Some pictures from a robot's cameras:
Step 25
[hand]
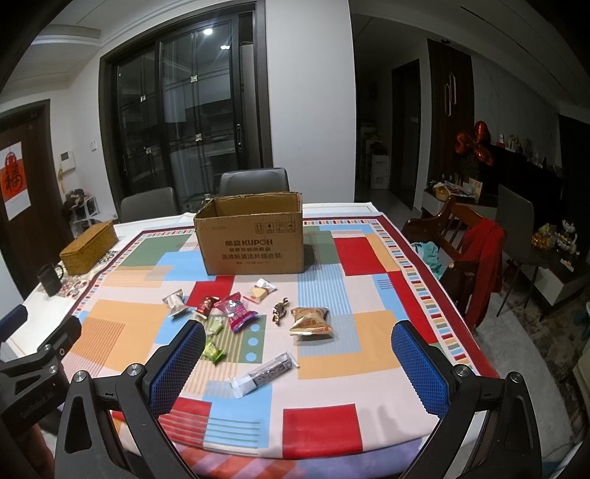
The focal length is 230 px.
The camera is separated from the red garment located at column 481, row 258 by 55.7 cm.
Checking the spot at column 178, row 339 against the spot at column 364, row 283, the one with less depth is the spot at column 178, row 339.
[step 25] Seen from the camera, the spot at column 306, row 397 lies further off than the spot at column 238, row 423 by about 3.8 cm.
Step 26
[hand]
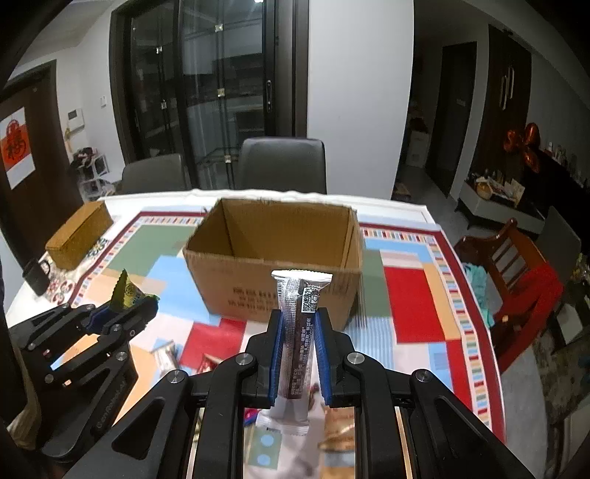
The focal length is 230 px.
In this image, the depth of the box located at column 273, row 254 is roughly 44.2 cm.
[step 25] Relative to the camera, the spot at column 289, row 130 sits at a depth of 138.1 cm.
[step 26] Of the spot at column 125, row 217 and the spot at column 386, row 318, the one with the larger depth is the spot at column 125, row 217.
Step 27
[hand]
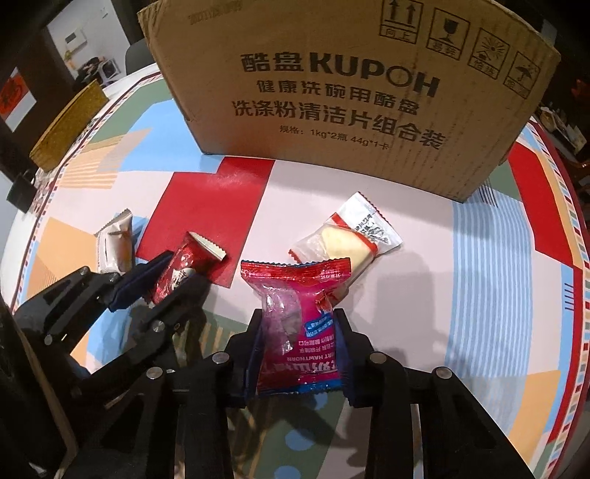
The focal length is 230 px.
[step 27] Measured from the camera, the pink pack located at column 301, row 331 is 10.6 cm away.
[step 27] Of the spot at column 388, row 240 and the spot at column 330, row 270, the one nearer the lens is the spot at column 330, row 270.
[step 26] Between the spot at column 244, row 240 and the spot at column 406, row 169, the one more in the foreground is the spot at column 244, row 240.
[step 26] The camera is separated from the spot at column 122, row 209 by 68.2 cm.
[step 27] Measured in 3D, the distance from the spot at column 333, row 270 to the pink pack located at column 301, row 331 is 3.4 cm.
